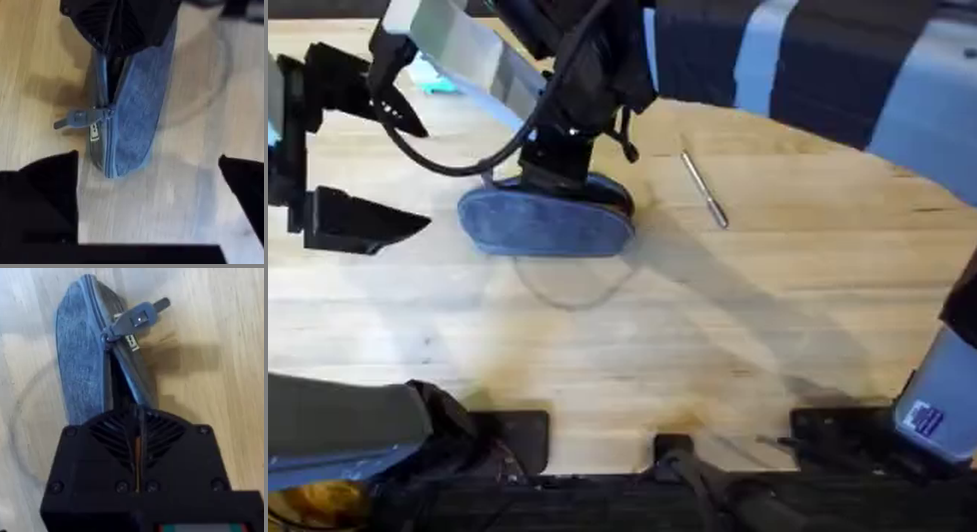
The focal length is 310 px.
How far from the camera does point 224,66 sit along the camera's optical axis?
403 mm

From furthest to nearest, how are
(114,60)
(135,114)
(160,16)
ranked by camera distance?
(135,114) > (114,60) > (160,16)

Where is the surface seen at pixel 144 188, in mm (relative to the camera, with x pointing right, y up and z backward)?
(15, -68, -377)

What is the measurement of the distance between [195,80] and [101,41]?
0.173 m

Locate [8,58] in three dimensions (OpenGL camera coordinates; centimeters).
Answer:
(-16.4, 9.8, -38.8)

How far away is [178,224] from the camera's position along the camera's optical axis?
1.226 ft

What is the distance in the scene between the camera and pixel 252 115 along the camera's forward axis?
0.397 meters

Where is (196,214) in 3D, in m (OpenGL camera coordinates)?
(0.074, -0.098, -0.377)

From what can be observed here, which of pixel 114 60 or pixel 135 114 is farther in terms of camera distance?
pixel 135 114

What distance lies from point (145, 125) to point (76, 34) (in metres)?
0.160

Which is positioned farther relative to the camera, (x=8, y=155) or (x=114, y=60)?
(x=8, y=155)

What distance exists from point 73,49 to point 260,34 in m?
0.232

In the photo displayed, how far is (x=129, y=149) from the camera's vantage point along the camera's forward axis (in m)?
0.328

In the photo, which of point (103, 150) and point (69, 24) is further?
point (69, 24)

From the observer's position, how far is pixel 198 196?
38.0 centimetres

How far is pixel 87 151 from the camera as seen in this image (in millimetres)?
378

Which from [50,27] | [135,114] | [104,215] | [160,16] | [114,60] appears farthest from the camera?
[50,27]

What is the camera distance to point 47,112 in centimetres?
38.2

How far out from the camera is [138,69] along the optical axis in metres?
0.304

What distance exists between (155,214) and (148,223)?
0.042 ft

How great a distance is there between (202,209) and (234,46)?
20.3 centimetres

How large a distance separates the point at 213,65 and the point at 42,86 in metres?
0.215

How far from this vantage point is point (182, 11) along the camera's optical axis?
0.410 m
